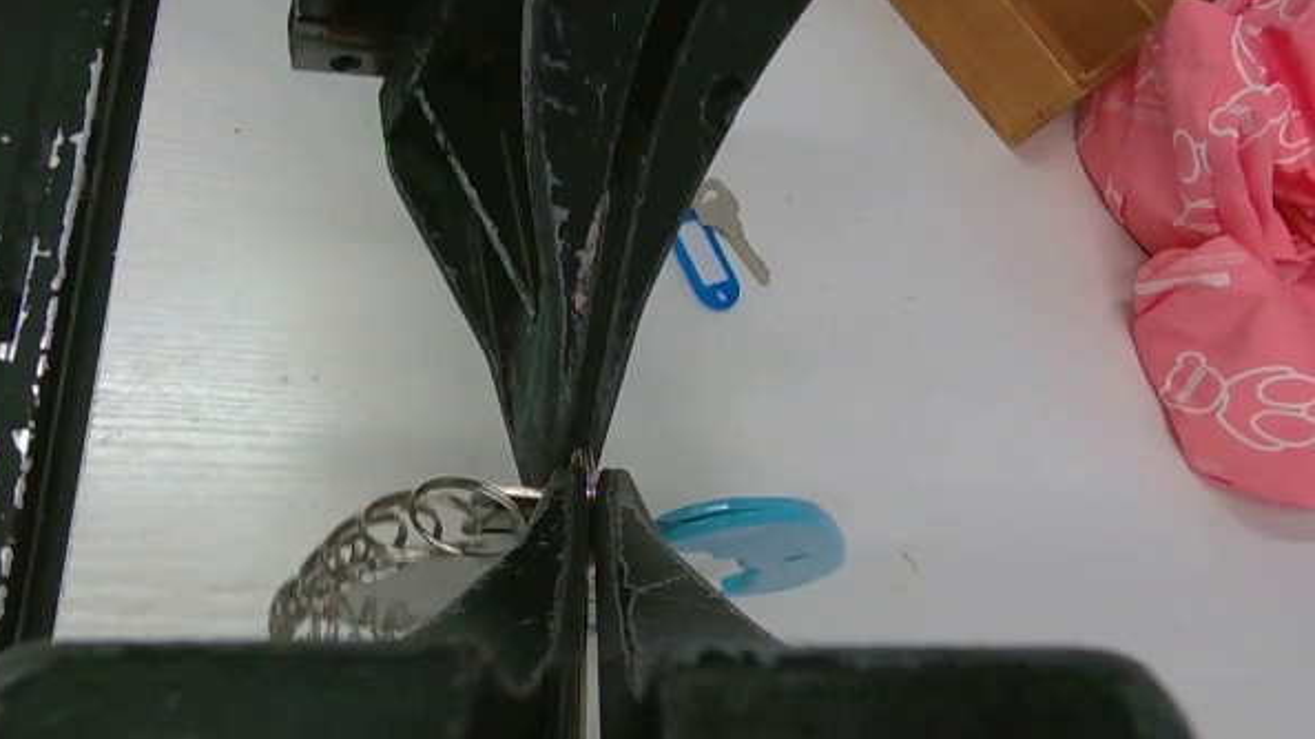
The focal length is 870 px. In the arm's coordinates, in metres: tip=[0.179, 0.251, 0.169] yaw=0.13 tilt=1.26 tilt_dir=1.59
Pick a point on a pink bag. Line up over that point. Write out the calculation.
Pink bag: at (1194, 142)
Where the gripper would land: (446, 593)
Gap right in the image ≈ 0.313 m
Gap up in the image ≈ 0.203 m
Image right, in the arm's axes = (cos(yaw), sin(yaw)) = (cos(0.13), sin(0.13)) = (0.992, 0.130)
Image up, in the arm's axes = (-sin(yaw), cos(yaw)) = (-0.130, 0.992)
Move = gap right · image right + gap up · image up = 0.313 · (0.992, 0.130) + 0.203 · (-0.130, 0.992) = (0.284, 0.242) m
New position = tip + move = (0.179, 0.251) + (0.284, 0.242) = (0.463, 0.493) m
Length of the move = √(0.284² + 0.242²) = 0.373 m
Lined up before moving (within 0.02 m)? 0.373 ≥ 0.02, so no
